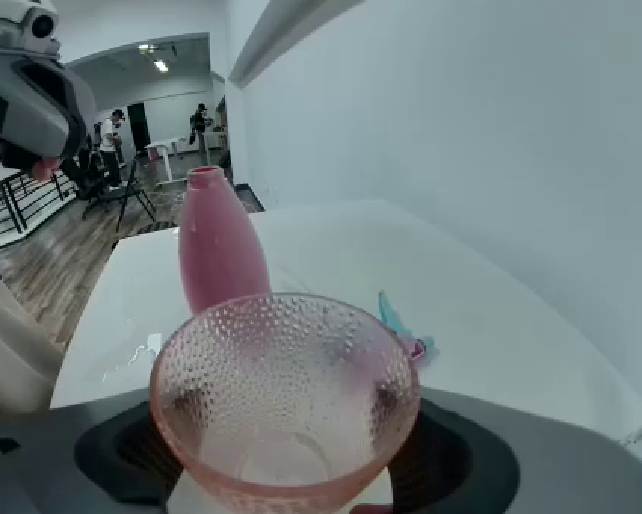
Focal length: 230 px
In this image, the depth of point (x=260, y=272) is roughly 7.8 inches.
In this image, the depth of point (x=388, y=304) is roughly 10.7 inches.
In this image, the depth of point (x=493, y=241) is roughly 15.5 inches.
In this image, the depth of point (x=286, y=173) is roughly 58.6 inches.
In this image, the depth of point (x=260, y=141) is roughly 79.8 inches.
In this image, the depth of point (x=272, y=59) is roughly 51.0 inches.
